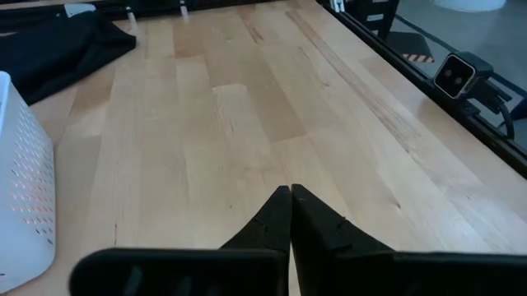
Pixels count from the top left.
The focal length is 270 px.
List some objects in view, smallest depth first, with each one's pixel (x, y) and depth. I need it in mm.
1. white plastic basket: [27, 190], 202 mm
2. black camera: [458, 74], 326 mm
3. black cloth: [42, 60], 385 mm

